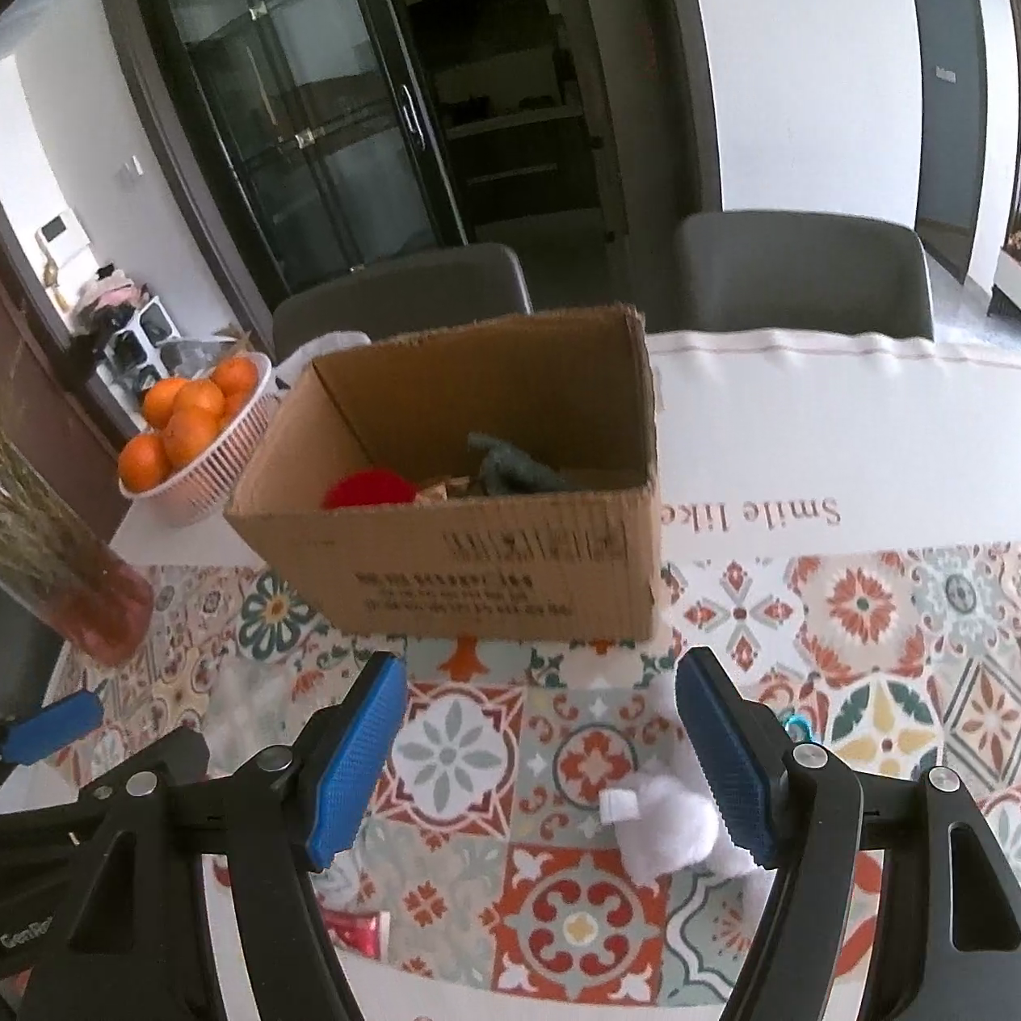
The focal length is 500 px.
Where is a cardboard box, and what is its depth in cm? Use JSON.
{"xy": [485, 562], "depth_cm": 23.8}
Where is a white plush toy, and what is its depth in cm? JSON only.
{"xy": [664, 815], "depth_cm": 18.8}
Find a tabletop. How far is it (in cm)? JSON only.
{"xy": [897, 423], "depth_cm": 37.2}
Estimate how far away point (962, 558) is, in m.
0.28
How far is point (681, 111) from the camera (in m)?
0.93
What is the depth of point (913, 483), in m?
0.33
